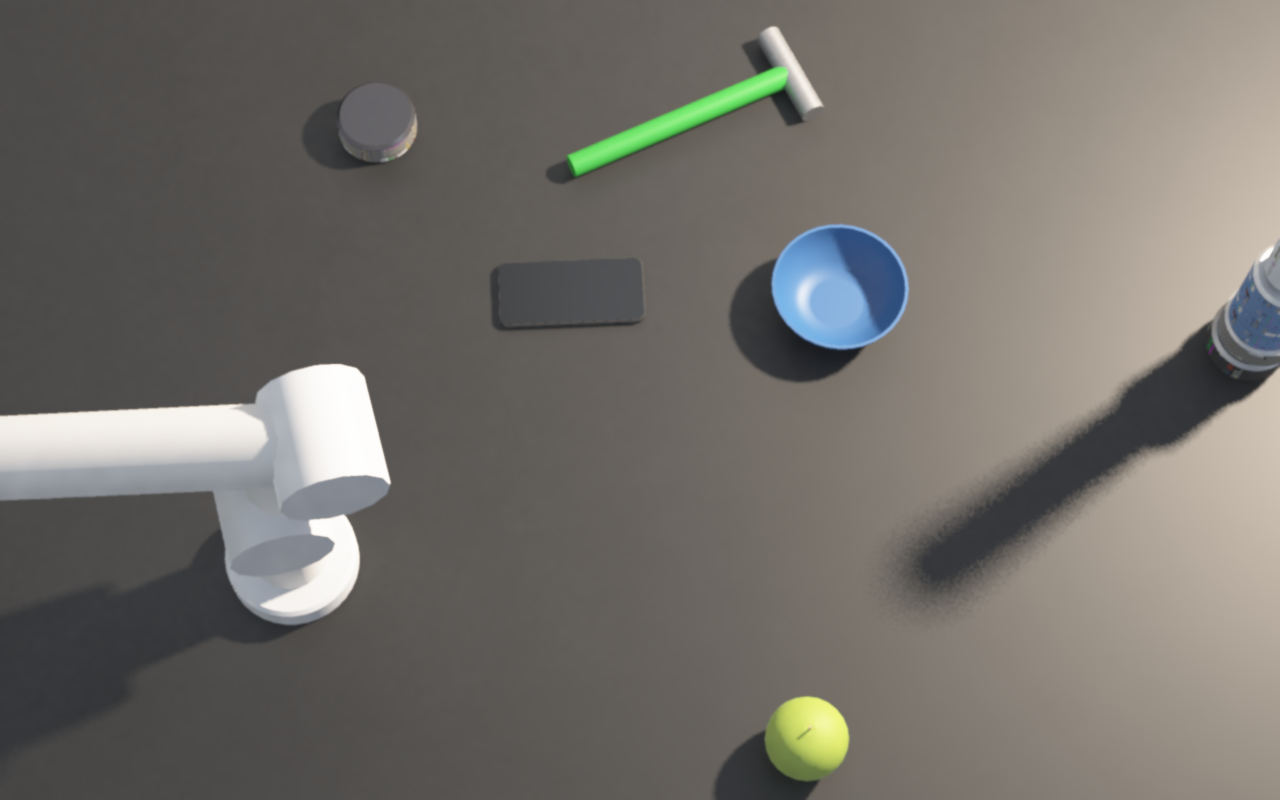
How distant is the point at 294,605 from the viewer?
93.31 inches

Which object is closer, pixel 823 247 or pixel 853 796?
pixel 853 796

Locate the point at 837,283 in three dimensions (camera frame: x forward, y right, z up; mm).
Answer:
(2544, 211, 124)

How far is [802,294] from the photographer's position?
8.326ft

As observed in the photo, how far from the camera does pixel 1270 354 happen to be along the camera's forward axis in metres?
2.450

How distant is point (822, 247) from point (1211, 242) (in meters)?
0.423

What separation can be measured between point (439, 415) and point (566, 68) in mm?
434

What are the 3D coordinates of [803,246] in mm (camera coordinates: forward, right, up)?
(2528, 173, 163)

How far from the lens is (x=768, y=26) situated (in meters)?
2.667

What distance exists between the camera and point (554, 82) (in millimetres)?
2637

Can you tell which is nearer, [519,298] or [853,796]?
[853,796]

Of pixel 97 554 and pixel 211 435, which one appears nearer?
pixel 211 435

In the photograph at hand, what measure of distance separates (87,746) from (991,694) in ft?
2.941

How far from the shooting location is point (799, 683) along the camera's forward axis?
238.2cm

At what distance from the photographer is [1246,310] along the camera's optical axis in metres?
2.401

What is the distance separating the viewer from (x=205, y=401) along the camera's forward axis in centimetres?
248.9

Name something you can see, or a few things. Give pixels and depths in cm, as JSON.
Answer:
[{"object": "hammer", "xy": [710, 107], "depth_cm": 259.9}, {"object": "can", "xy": [376, 122], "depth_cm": 257.5}]

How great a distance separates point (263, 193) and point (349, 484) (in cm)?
57.3
